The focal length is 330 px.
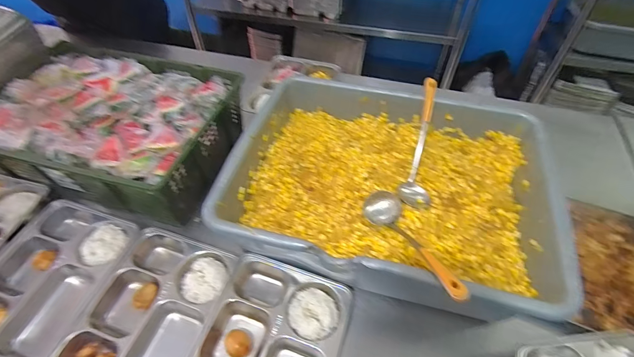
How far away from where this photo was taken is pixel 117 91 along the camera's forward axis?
2.790 ft

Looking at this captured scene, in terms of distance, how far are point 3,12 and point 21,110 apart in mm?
267

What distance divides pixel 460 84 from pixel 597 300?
179.9cm

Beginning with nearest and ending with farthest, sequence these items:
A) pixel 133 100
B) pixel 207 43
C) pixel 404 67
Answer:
pixel 133 100
pixel 404 67
pixel 207 43

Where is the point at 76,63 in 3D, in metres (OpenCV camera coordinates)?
(-0.654, -0.312, 0.904)

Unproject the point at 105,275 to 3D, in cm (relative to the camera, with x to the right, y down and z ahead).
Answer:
(-39.7, 18.2, 62.3)

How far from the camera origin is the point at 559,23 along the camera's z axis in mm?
1759

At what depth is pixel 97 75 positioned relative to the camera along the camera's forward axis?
0.869m

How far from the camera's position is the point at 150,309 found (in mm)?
570

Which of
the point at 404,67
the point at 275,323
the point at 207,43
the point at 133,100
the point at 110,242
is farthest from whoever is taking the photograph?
the point at 207,43

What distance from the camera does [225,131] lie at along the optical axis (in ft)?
2.693

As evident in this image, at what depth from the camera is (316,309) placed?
57.0 cm

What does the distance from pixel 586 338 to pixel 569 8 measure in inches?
71.91

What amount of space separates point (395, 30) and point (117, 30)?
1442 mm

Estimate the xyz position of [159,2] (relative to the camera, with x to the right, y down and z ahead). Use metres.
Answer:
(-0.693, -0.772, 1.462)

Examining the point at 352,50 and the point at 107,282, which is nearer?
the point at 107,282

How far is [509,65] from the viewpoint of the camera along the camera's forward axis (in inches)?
76.36

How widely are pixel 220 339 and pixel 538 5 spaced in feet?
6.982

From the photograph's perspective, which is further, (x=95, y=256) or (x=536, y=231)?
(x=95, y=256)

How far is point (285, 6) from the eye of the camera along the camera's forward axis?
1891mm

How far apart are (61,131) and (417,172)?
2.629ft

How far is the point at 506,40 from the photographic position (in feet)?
6.201
